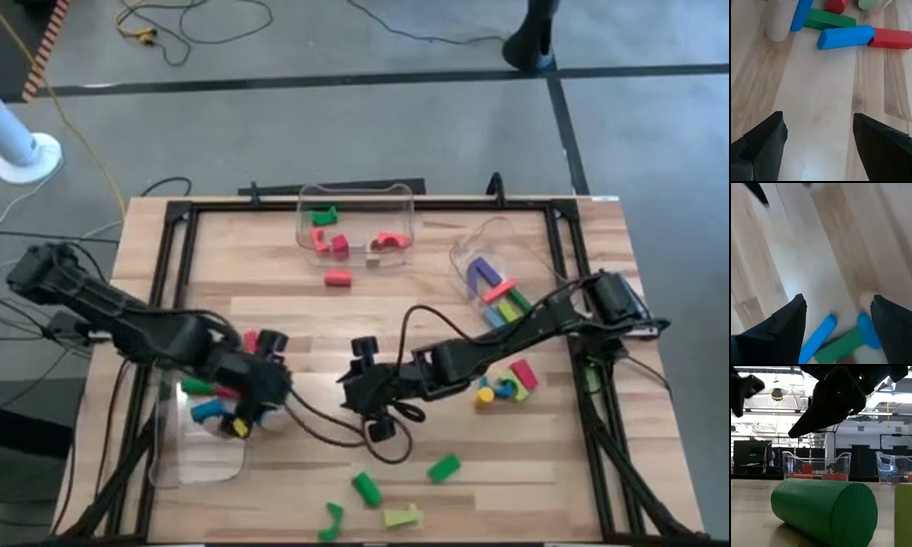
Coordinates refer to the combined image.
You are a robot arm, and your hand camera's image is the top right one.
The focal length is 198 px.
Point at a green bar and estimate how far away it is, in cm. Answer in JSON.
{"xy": [829, 21], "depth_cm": 26.4}
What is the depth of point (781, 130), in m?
0.093
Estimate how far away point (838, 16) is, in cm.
27.2
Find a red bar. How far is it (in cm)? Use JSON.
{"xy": [890, 38], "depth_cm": 28.0}
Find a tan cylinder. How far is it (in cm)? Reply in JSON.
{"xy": [781, 3], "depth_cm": 19.6}
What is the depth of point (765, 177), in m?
0.071
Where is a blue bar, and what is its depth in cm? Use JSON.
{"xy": [845, 37], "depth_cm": 25.0}
